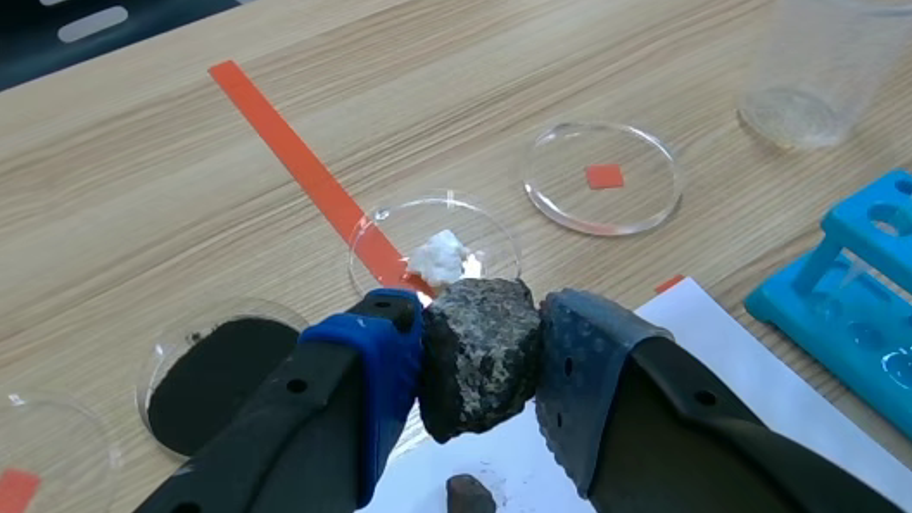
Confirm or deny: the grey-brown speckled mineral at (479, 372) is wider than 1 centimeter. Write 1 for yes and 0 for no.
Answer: 1
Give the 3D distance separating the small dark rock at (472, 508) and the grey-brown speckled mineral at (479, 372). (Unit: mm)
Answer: Best guess: 146 millimeters.
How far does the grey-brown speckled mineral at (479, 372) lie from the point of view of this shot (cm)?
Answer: I'd estimate 13 centimeters.
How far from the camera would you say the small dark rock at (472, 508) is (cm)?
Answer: About 26 centimeters from the camera.
